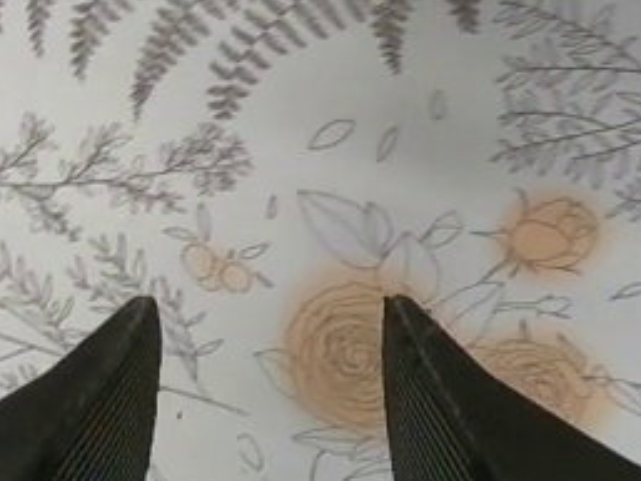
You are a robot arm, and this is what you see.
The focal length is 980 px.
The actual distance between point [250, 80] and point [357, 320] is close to 6.5cm.
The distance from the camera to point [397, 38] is 22.2cm.
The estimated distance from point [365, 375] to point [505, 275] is 4.5cm.
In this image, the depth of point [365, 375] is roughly 25.0cm.
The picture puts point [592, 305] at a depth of 23.0cm.
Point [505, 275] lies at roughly 23.3cm from the camera.
